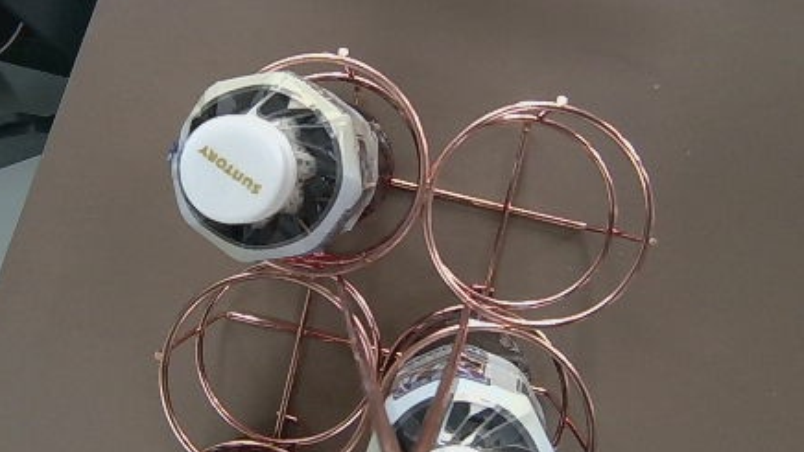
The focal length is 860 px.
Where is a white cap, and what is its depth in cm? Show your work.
Pixel: (238, 168)
Edges: (179, 169), (295, 169)
Size in the image = 295 - 179 = 116 px
Actual size: about 3.2 cm
Distance = focal length * actual size / size in the image = 860 * 3.2 / 116 = 23.7 cm
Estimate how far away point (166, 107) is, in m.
0.451
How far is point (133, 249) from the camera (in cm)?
45.6
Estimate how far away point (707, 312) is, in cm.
43.8
